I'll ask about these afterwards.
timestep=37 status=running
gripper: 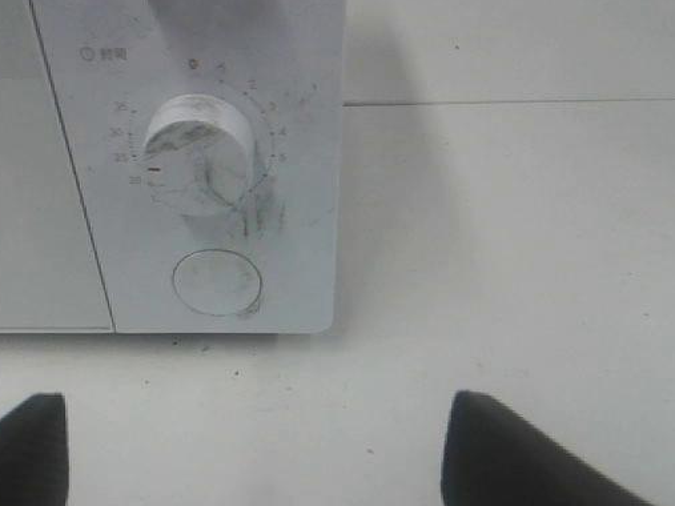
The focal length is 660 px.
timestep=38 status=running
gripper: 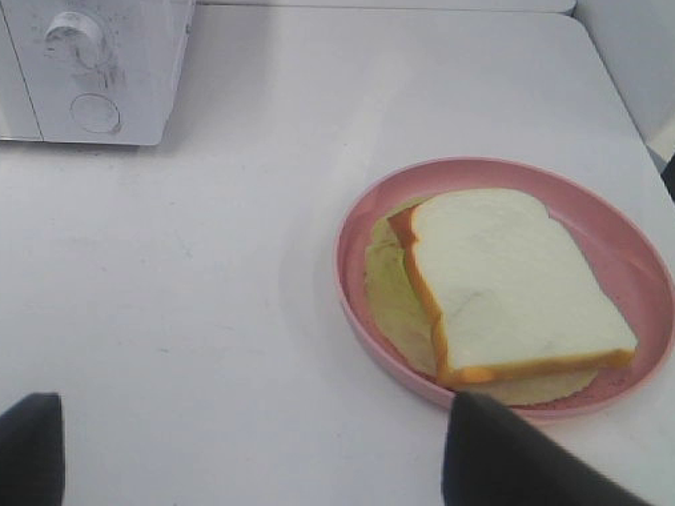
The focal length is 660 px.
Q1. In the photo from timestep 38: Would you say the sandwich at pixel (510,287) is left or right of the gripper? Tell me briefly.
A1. right

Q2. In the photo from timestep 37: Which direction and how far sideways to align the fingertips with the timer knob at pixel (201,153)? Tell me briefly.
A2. 1.5 cm to the left, more or less.

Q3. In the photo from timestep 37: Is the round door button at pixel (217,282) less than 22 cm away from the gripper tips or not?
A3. yes

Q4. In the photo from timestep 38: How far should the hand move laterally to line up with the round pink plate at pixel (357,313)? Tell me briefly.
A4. Around 7.0 cm to the right.

